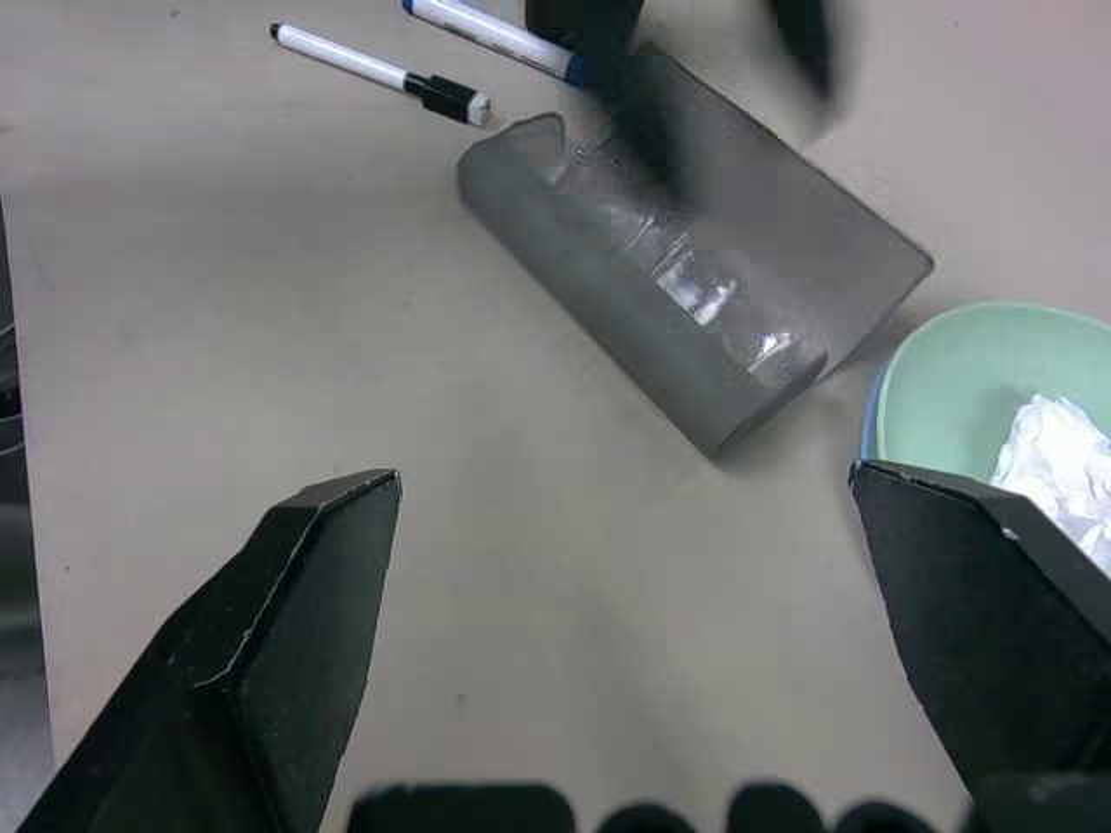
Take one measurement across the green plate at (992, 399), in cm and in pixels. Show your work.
Real size: about 6.6 cm
Opposite edges: (992, 302), (992, 472)
Size in pixels = 472 - 302 = 170 px
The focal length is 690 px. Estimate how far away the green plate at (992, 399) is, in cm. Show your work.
Distance from the camera = focal length * real size / size in pixels = 690 * 6.6 / 170 = 26.8 cm
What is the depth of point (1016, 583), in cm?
6.8
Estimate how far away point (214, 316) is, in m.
0.23
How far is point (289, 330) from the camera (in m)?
0.23
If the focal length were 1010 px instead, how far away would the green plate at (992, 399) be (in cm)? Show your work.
Distance from the camera = focal length * real size / size in pixels = 1010 * 6.6 / 170 = 39.2 cm
